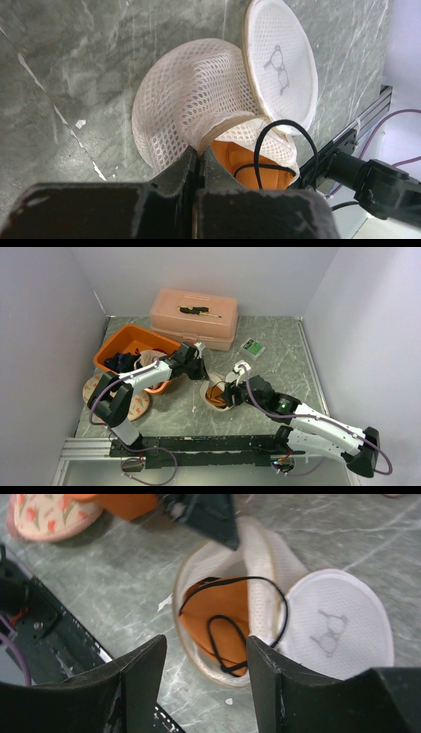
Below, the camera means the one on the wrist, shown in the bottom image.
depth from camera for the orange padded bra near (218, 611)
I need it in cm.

26.1 cm

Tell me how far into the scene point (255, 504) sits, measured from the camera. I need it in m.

0.351 m

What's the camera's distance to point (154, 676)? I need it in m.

0.120 m

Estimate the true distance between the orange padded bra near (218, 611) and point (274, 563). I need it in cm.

8.3 cm

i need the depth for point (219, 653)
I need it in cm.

24.6 cm

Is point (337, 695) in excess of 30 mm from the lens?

yes

